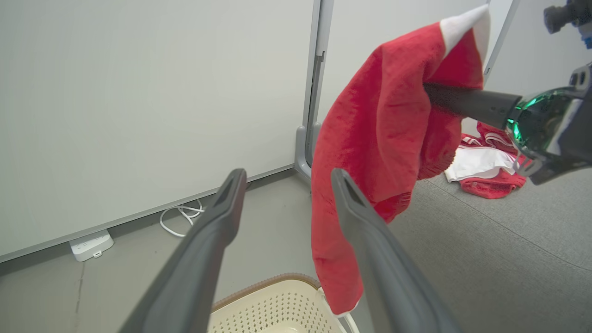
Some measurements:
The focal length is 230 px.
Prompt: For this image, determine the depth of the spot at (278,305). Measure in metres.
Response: 0.452 m

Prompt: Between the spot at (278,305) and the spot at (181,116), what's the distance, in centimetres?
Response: 51.6 cm

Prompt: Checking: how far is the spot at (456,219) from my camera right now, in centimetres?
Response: 37.6 cm

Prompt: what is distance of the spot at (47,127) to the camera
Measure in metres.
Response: 0.450 m

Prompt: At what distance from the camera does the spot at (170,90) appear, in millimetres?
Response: 556 mm

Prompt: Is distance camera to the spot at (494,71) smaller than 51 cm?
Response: No

